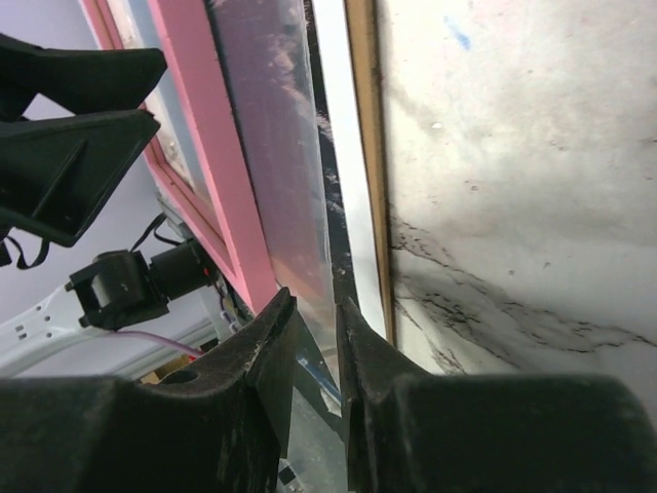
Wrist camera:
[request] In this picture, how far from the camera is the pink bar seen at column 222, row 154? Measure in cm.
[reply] 21.9 centimetres
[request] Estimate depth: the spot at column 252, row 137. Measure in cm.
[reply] 20.6 centimetres
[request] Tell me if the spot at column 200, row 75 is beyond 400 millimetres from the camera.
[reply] no
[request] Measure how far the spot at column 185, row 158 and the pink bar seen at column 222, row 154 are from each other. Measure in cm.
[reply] 19.5 centimetres
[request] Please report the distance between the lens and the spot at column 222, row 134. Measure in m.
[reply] 0.214 metres
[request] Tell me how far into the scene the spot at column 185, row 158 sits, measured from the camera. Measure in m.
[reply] 0.392 metres
